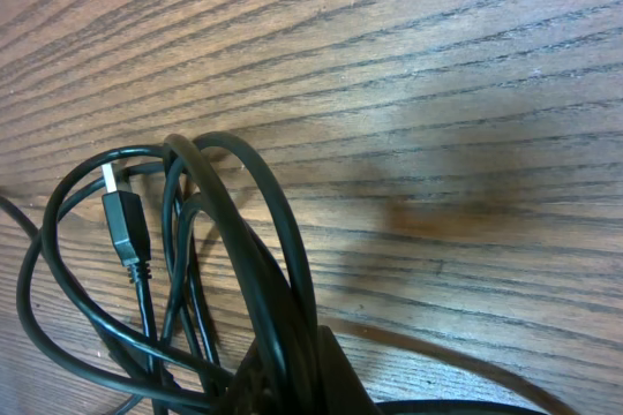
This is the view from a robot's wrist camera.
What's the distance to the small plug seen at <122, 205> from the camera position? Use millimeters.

It's 145 millimeters away.

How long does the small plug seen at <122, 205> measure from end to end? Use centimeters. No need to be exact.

5 centimeters, roughly.

